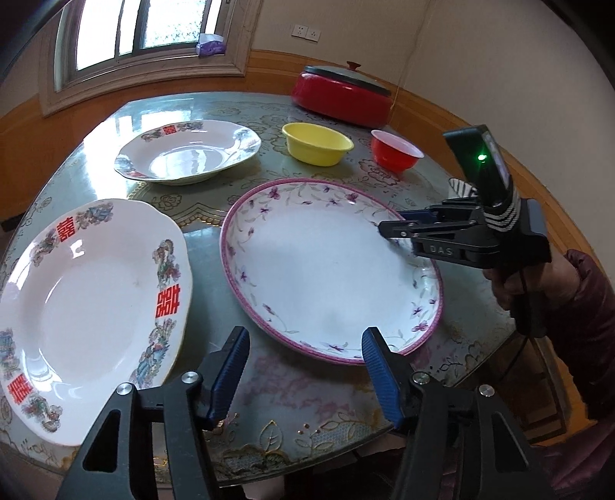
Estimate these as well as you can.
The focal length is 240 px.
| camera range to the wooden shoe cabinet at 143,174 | no wooden shoe cabinet in this image |
| farther item, the lid vs the surface at 147,233 | the lid |
| greater camera distance (the surface at 327,77, the red bowl) | the surface at 327,77 |
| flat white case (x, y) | not visible |
| patterned round table (x, y) | 308,404 |
